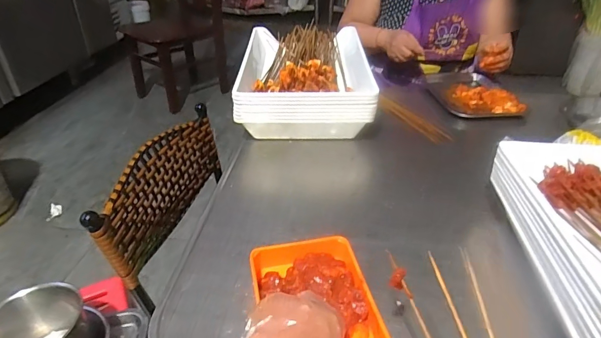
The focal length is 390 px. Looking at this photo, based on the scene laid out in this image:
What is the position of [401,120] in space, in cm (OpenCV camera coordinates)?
(20.7, -10.1, 79.9)

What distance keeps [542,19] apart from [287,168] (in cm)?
209.2

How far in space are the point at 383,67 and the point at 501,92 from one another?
1.377 ft

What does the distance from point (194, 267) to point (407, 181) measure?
364 mm

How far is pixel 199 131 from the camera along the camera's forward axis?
799 mm

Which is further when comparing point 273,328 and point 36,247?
point 36,247

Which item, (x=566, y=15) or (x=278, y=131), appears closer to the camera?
(x=278, y=131)

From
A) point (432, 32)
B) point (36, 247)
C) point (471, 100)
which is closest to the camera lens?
point (471, 100)

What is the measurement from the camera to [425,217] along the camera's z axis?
57.8 cm

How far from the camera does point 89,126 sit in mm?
2133

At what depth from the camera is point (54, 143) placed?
187.4cm

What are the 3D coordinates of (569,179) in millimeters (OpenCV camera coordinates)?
(347, 14, 501)

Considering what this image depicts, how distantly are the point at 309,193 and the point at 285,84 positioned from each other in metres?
0.253

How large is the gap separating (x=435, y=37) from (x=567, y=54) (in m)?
1.596

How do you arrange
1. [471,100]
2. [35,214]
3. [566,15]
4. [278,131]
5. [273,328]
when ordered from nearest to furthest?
1. [273,328]
2. [278,131]
3. [471,100]
4. [35,214]
5. [566,15]

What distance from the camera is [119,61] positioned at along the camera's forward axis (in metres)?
2.458

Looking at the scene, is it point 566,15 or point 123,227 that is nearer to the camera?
point 123,227

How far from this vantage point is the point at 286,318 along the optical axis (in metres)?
0.318

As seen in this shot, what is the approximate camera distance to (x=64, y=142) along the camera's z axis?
1.894 metres

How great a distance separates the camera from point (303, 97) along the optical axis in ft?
2.340

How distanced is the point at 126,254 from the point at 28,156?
1513 mm

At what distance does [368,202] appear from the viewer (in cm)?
60.3

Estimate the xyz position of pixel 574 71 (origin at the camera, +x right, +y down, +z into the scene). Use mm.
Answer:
(1541, -552, 2184)
